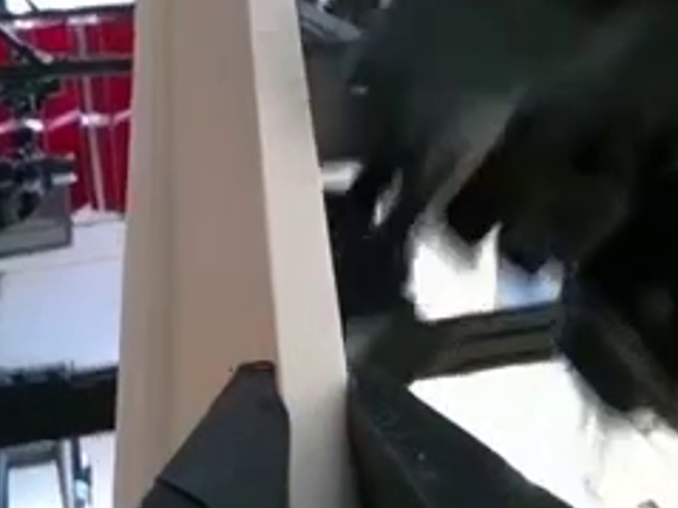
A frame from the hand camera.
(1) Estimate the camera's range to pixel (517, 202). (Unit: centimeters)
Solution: roughly 22.1 cm
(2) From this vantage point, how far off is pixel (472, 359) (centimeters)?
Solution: roughly 59.1 cm
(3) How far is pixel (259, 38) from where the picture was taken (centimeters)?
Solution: roughly 13.8 cm
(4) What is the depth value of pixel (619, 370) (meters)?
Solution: roughly 0.222 m
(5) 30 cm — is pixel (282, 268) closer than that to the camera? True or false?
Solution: true
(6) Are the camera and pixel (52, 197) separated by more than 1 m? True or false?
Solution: true
